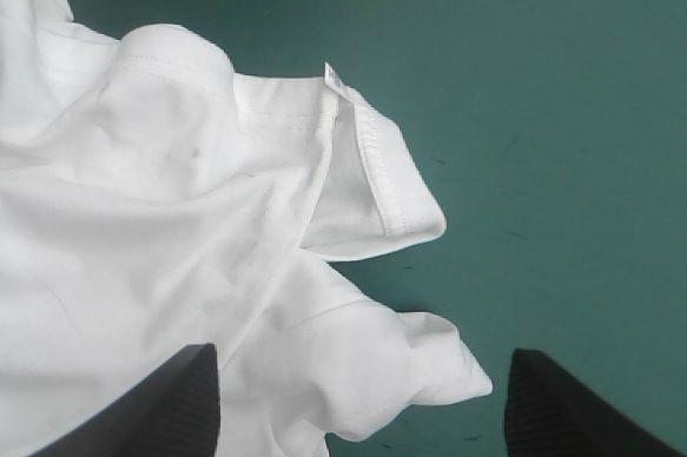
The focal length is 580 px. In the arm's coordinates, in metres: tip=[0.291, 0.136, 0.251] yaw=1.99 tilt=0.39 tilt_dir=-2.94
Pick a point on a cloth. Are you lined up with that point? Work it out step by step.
Cloth: at (173, 197)
Spot straight below the gripper: (333, 317)
Offset right in the image ≈ -0.068 m
Offset up in the image ≈ 0.049 m
Image right, in the arm's axes = (cos(yaw), sin(yaw)) = (cos(1.99), sin(1.99)) = (-0.407, 0.913)
Image up, in the arm's axes = (-sin(yaw), cos(yaw)) = (-0.913, -0.407)
Move = offset right × image right + offset up × image up = -0.068 × (-0.407, 0.913) + 0.049 × (-0.913, -0.407) = (-0.017, -0.082) m
Target = tip + move = (0.291, 0.136) + (-0.017, -0.082) = (0.274, 0.054) m
Length of the move = √((-0.017)² + (-0.082)²) = 0.084 m
Lined up (within 0.02 m)? 0.084 ≥ 0.02, so no
